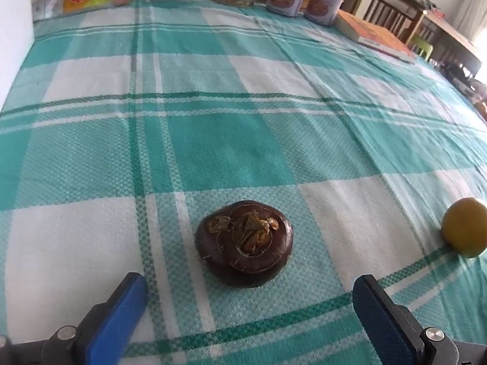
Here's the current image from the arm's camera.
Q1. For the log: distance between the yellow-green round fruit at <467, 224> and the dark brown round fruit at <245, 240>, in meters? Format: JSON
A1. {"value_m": 0.175}

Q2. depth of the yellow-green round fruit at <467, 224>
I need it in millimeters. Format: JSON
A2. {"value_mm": 161}

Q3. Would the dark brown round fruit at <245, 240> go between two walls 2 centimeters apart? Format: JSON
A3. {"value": false}

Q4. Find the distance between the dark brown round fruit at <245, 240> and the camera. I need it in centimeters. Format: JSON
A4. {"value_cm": 11.8}

